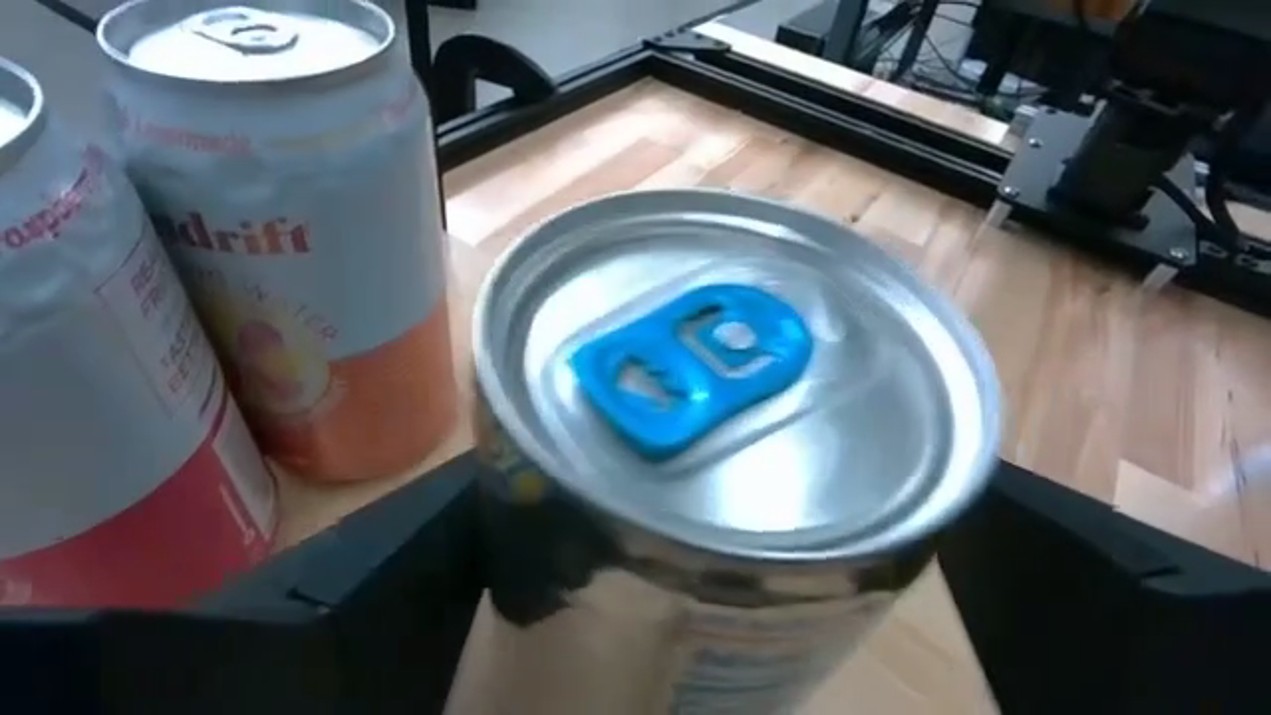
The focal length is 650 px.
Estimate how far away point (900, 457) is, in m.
0.075
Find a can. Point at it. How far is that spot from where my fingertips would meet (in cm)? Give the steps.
Where the fingertips would meet: pixel (699, 475), depth ≈ 11.0 cm
Can: pixel (739, 400), depth ≈ 7.8 cm
Ahead = object depth - fingertip depth = 7.8 - 11.0 = -3.2 cm
Right of the fingertips ≈ 0.2 cm
Down from the fingertips ≈ -1.5 cm
Straight-line distance = √(ahead² + right² + down²) = √((-3.2)² + 0.2² + (-1.5)²) = 3.5 cm
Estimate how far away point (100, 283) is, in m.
0.105
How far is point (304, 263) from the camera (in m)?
0.137
